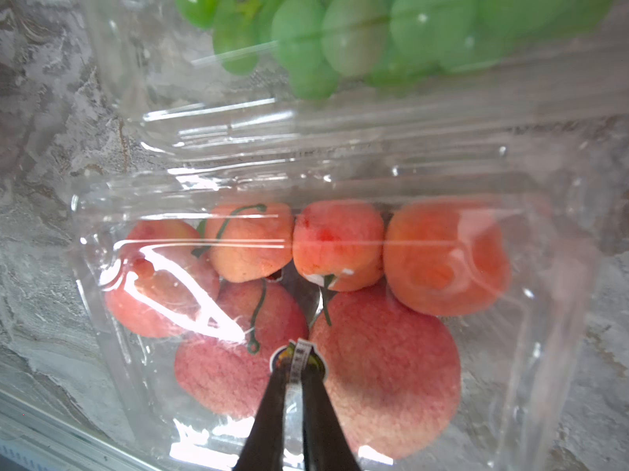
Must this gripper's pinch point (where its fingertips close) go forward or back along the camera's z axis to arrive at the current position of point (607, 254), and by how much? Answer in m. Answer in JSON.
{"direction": "forward", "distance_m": 0.030}

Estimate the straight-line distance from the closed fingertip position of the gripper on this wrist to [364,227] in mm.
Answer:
58

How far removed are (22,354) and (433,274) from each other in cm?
38.4

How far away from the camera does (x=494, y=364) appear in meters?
0.154

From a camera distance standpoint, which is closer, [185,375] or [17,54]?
[185,375]

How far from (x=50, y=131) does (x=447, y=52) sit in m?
0.227

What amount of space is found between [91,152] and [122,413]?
0.231 m

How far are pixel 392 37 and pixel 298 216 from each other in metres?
0.060

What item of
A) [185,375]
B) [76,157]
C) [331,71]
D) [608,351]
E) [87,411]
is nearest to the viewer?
[331,71]

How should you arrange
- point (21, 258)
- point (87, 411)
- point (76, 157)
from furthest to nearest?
point (87, 411), point (21, 258), point (76, 157)

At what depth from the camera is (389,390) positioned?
95 mm

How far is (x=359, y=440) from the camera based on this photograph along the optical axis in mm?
102

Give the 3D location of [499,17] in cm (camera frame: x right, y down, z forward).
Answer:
(4.1, -4.6, 6.2)

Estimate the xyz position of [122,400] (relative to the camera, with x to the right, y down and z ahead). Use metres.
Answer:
(-0.182, 0.146, 0.238)

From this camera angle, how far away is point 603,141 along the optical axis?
0.112 meters

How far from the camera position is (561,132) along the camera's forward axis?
0.374ft

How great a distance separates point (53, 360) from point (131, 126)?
0.802 ft

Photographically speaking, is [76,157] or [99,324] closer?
[76,157]

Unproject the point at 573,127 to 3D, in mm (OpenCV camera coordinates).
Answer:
(103, -40, 113)

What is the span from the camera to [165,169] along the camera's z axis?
15.4cm

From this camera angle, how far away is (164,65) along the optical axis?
0.134 metres

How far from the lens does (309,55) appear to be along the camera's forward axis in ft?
0.261

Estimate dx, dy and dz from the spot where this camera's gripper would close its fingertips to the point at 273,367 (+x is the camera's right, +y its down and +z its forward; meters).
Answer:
(-0.010, -0.002, 0.006)

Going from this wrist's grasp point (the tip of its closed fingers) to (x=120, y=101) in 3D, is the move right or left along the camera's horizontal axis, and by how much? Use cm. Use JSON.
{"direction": "left", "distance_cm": 10.7}

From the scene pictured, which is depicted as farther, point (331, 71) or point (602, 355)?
point (602, 355)

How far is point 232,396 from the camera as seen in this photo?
11.4 cm

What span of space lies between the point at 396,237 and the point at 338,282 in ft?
0.087
